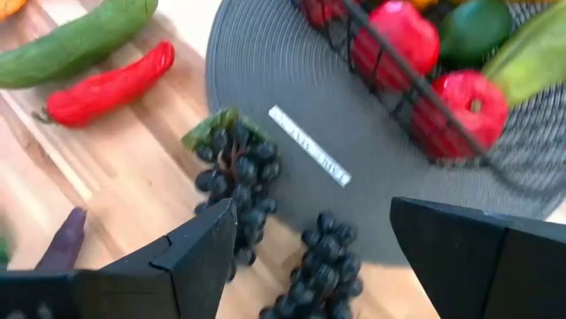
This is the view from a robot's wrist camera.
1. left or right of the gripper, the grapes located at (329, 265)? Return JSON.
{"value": "right"}
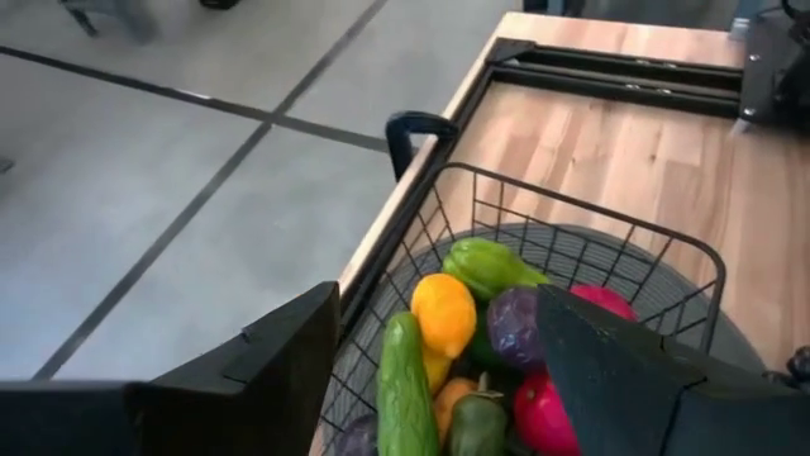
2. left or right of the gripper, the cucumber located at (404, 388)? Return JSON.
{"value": "left"}
